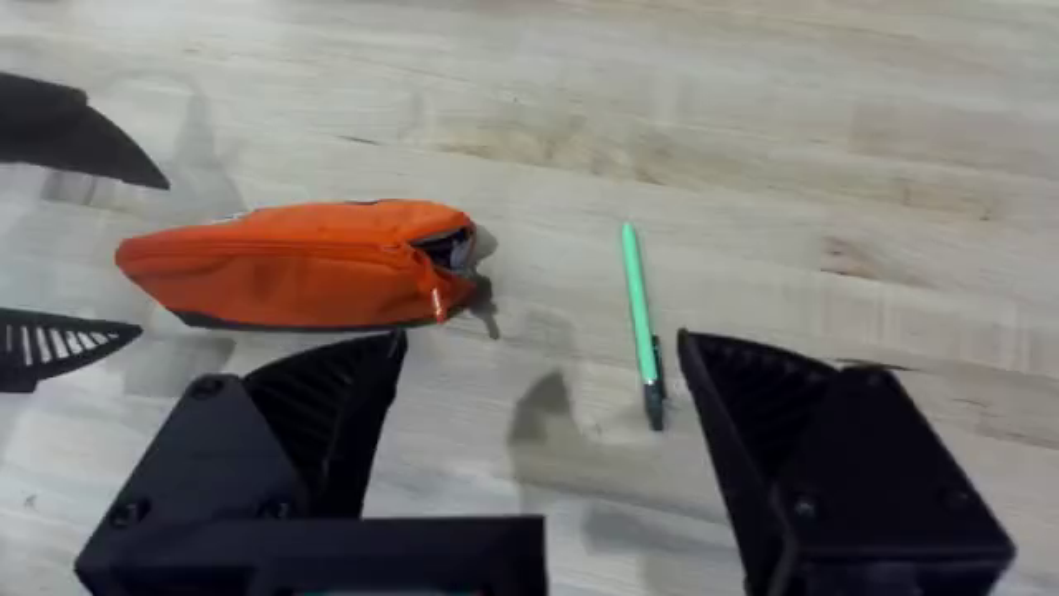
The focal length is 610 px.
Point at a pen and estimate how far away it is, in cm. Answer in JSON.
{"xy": [639, 323], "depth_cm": 41.7}
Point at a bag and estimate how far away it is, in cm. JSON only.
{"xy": [298, 264], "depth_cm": 36.7}
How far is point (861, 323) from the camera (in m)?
0.41
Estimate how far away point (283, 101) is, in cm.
48.8
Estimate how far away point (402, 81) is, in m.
0.48
